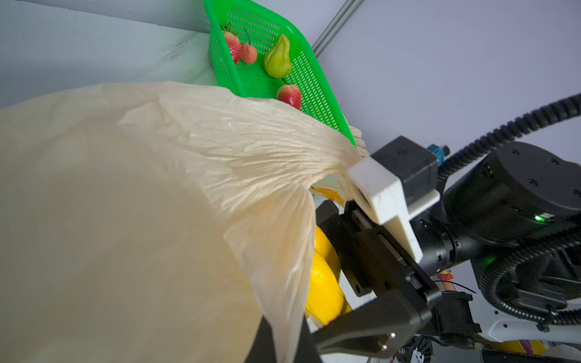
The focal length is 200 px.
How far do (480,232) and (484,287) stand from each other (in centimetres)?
6.5

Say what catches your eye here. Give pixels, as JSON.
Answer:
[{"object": "blue plug", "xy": [436, 150]}, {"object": "ribbed black hose", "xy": [509, 124]}]

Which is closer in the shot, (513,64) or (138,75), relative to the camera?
(138,75)

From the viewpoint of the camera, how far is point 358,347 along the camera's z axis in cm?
13.4

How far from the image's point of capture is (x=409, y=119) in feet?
2.096

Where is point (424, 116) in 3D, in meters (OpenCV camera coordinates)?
(0.418, -0.177, 0.613)

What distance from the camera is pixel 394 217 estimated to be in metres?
0.128

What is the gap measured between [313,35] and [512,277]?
756 millimetres

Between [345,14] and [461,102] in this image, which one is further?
[345,14]

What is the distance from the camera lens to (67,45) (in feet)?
0.928

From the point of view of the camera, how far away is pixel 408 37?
0.585 metres

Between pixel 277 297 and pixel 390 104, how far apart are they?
727mm

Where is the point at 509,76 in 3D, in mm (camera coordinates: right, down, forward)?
(533, -227, 486)

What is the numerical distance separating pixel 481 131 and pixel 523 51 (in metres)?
0.172

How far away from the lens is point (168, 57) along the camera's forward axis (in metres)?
0.372

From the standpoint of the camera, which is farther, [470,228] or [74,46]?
[74,46]

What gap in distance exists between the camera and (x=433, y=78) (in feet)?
1.891

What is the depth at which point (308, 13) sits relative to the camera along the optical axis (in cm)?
59.8
